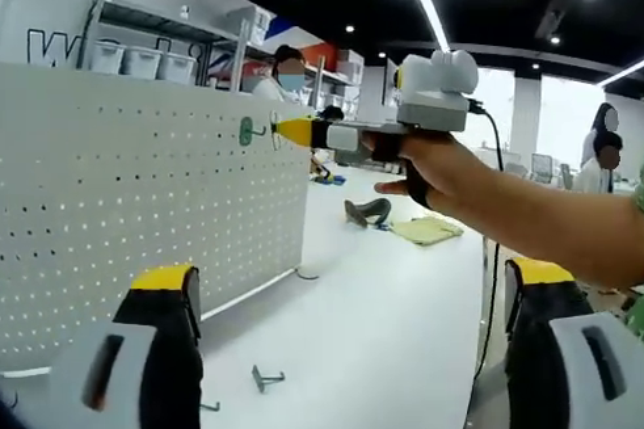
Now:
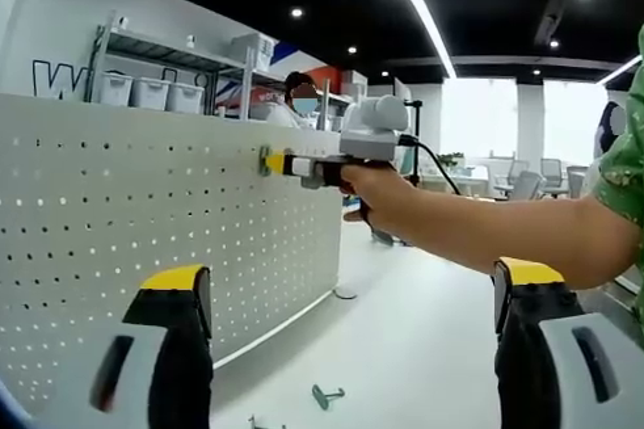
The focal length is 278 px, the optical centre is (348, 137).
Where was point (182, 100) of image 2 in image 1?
[173, 70]
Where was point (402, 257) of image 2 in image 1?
[370, 241]
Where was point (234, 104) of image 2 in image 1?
[226, 76]
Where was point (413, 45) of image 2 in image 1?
[411, 28]
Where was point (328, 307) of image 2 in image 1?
[287, 286]
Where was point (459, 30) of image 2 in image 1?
[460, 18]
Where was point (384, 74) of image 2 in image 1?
[381, 55]
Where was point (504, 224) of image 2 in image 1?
moved
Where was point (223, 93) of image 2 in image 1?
[216, 65]
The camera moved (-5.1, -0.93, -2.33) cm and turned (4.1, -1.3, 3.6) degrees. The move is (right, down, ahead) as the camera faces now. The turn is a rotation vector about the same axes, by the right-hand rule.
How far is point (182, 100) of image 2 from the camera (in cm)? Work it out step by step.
Match in image 1: (173, 70)
Lens distortion: too large to triangulate
Depth by eye ≈ 197.5 cm
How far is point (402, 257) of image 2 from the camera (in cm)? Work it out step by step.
Match in image 1: (370, 241)
Lens distortion: too large to triangulate
Depth by eye ≈ 80.0 cm
